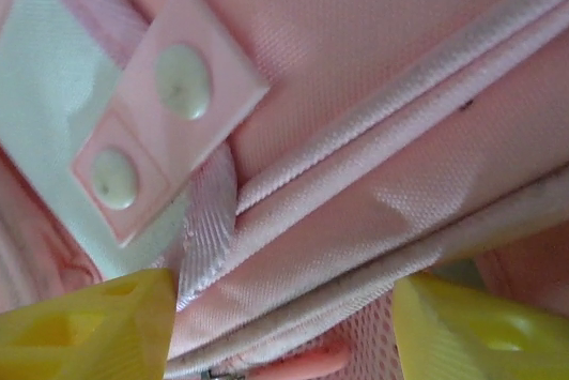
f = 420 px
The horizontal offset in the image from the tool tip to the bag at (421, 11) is two centimetres to the right.
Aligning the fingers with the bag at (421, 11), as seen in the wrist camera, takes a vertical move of six centimetres up.
